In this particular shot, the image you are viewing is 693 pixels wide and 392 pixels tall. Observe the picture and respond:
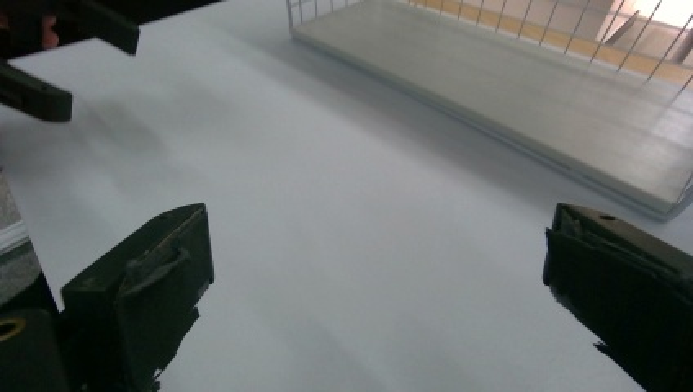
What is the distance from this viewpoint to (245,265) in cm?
21.5

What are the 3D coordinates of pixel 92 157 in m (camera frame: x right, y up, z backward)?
(-0.203, 0.030, -0.282)

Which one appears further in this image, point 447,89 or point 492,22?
point 492,22

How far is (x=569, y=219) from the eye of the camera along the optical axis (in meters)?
0.081

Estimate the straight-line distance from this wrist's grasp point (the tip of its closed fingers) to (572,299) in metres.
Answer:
0.056

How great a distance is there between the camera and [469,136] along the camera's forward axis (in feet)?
0.964

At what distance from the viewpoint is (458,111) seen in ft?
1.002

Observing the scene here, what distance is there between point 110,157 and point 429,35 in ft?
1.112

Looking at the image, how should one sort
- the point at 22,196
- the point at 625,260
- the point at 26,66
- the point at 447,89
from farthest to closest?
the point at 26,66, the point at 447,89, the point at 22,196, the point at 625,260

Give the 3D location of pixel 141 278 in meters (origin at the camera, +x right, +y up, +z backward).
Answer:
(-0.036, -0.015, -0.062)

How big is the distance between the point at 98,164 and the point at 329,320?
0.224m

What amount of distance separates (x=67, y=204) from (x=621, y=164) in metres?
0.396

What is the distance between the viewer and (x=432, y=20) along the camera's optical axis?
0.426 m

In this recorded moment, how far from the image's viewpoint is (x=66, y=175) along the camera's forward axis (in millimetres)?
268

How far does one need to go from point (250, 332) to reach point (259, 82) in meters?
0.253

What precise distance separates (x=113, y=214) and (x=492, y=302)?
0.250m

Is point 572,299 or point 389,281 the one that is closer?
point 572,299

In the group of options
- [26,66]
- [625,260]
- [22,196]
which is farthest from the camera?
[26,66]

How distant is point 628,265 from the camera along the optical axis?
0.067 m

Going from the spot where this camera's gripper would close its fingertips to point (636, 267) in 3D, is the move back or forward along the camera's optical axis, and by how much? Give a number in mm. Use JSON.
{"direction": "back", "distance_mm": 47}

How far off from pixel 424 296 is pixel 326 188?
102mm

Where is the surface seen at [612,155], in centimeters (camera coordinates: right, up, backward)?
(19.7, 2.9, -26.1)

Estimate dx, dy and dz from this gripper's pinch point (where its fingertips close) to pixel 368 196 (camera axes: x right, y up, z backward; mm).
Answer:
(7, 6, -139)

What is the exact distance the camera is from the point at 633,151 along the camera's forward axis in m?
0.264

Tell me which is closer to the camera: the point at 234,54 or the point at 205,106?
the point at 205,106

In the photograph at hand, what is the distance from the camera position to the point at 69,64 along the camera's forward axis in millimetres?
382

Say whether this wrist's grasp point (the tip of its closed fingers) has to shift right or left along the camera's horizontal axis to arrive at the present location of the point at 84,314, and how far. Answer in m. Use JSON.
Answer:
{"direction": "left", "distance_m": 0.050}
